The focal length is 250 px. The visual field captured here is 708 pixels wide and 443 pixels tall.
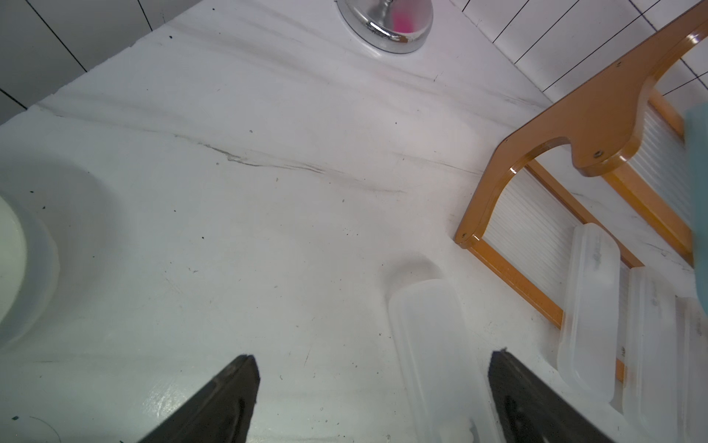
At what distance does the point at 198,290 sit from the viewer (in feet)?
0.69

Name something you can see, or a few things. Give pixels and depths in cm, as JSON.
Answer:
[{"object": "shelf", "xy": [574, 126], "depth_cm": 24.1}]

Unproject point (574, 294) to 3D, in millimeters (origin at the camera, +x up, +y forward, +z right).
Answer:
(-93, 343, 292)

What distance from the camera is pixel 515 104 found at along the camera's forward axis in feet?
1.35

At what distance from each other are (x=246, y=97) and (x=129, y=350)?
0.23 m

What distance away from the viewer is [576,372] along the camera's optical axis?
0.999ft

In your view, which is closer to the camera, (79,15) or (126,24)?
(79,15)

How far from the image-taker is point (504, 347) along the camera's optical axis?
11.96 inches

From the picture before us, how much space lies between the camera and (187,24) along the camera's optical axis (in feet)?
0.85

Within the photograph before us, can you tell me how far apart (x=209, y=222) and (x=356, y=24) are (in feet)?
0.97

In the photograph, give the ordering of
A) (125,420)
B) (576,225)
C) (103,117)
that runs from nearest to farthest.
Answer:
(125,420), (103,117), (576,225)

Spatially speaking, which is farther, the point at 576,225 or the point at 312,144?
the point at 576,225

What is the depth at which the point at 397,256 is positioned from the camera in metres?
0.28

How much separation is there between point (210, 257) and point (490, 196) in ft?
1.00

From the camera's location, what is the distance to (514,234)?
0.34 metres

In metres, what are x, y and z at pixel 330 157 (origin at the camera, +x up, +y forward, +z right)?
(0.068, 0.279, -0.036)

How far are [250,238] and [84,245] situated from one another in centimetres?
11.9

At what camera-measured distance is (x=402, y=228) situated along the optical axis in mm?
290
